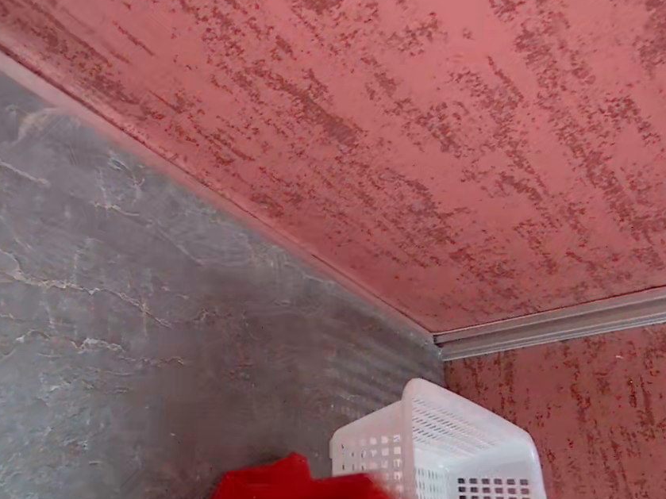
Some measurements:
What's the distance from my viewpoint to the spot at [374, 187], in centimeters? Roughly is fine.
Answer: 57 centimeters, roughly.
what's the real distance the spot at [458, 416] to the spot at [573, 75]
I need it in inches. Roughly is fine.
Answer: My estimate is 13 inches.
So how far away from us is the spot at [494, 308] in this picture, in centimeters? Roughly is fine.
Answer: Its depth is about 84 centimeters.
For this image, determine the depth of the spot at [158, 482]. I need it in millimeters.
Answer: That's 368 millimeters.
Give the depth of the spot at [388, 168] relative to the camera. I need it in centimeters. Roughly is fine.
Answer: 54 centimeters or so.
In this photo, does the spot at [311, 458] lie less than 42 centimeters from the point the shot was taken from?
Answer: no
